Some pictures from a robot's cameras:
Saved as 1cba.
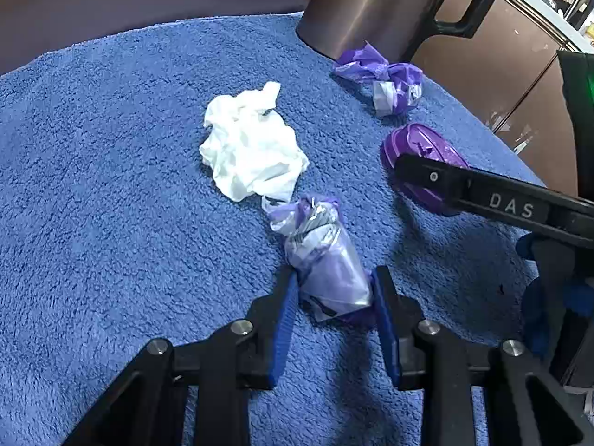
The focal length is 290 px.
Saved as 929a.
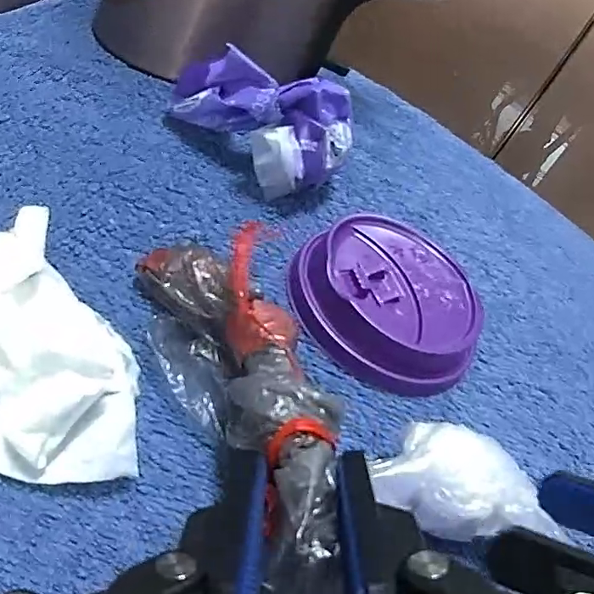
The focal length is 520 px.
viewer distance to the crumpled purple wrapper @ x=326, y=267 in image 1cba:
11 cm
